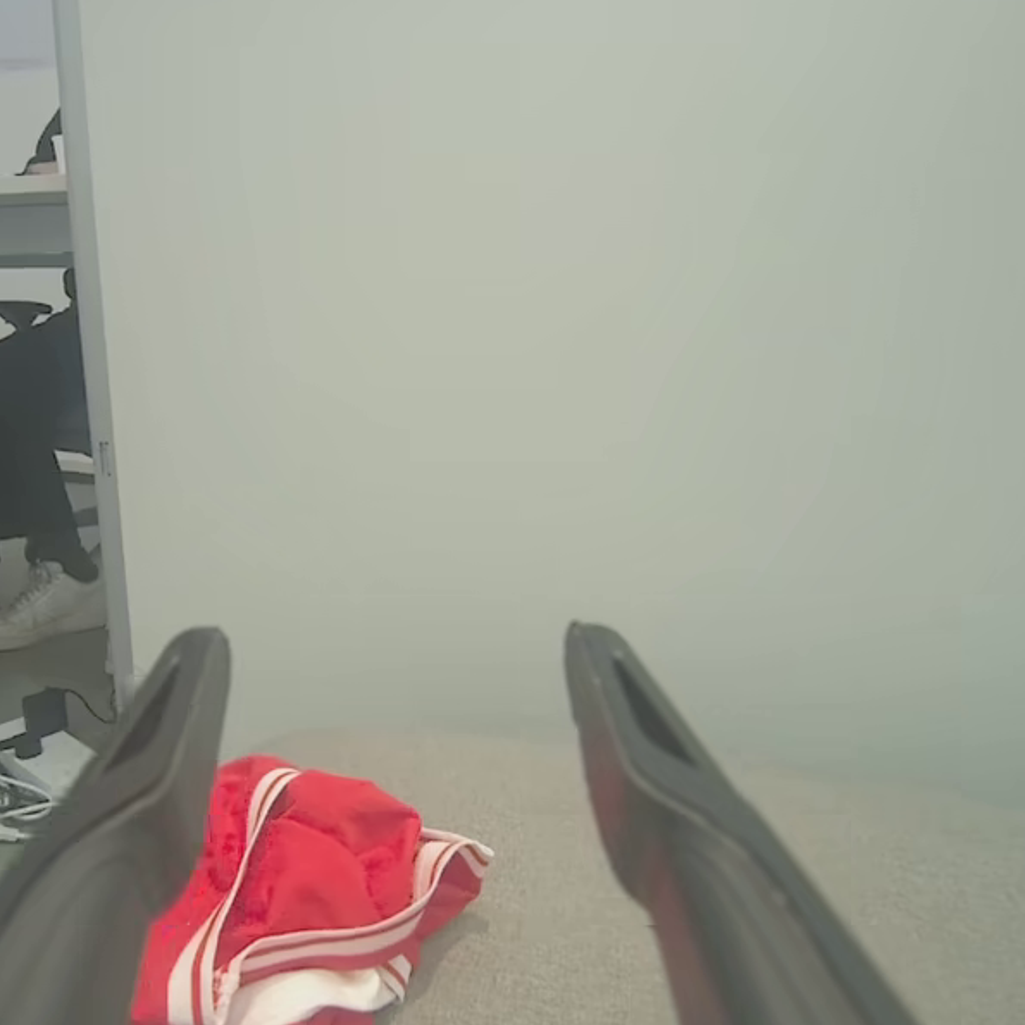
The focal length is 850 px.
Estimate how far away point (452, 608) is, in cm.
84.7
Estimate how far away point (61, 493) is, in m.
1.751
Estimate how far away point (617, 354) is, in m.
0.736
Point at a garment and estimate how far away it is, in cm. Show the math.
Position in the image: (16, 383)
Opposite edges: (11, 334), (34, 560)
Span in pixels = sqrt((34 - 11)^2 + (560 - 334)^2) = 227 px
True span: about 47.8 cm
Depth = focal length * true span / span in pixels = 850 * 47.8 / 227 = 179.0 cm
